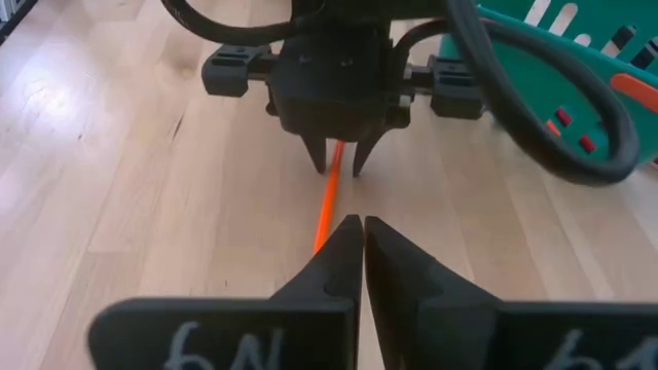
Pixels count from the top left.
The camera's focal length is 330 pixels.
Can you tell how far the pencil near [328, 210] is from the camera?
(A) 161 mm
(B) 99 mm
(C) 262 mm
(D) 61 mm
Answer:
(C) 262 mm
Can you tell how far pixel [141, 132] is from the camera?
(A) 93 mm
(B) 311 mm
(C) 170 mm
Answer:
(B) 311 mm
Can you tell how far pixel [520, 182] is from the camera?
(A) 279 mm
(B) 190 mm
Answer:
(A) 279 mm
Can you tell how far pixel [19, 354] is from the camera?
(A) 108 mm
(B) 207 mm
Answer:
(B) 207 mm
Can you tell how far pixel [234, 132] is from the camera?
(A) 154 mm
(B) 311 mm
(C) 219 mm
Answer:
(B) 311 mm
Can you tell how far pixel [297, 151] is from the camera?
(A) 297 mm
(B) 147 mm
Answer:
(A) 297 mm
